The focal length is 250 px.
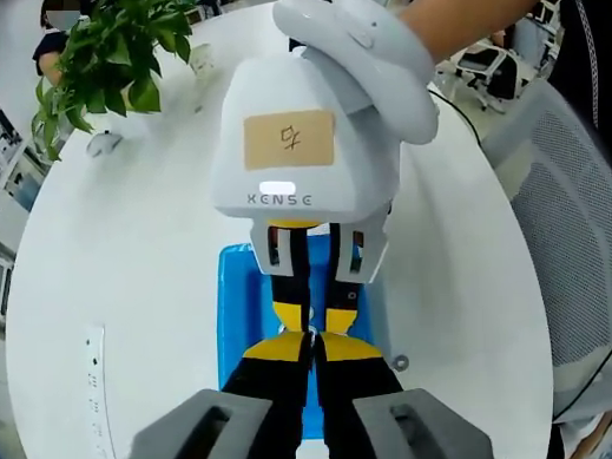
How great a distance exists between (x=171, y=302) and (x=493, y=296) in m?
0.36

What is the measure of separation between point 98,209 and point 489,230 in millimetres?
622

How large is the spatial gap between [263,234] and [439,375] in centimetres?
20.9

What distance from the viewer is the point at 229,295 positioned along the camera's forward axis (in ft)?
0.68

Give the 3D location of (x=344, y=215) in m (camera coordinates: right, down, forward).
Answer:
(0.011, -0.004, 0.070)

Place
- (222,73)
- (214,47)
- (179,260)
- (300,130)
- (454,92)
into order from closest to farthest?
1. (300,130)
2. (179,260)
3. (222,73)
4. (214,47)
5. (454,92)

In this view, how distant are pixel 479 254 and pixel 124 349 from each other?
0.44 meters

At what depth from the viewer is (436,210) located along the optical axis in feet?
0.87

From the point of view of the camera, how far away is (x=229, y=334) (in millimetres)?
190

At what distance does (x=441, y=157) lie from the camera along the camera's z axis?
301 mm

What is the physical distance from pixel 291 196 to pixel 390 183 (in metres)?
0.04

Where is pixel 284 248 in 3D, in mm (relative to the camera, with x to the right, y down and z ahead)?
(-13, 12, 155)

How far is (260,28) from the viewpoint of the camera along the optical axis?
672mm

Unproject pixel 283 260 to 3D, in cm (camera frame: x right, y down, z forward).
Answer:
(-1.4, 2.0, 15.8)

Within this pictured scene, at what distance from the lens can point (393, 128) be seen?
0.06 metres

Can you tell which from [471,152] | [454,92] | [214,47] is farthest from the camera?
[454,92]

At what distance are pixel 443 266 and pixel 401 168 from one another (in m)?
0.14

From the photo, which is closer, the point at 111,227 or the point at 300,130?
the point at 300,130

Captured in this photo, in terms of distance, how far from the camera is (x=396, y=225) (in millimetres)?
264

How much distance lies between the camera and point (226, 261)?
0.699ft

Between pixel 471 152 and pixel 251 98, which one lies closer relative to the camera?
pixel 251 98

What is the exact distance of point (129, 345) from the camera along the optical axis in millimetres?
229

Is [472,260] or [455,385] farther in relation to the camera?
[472,260]
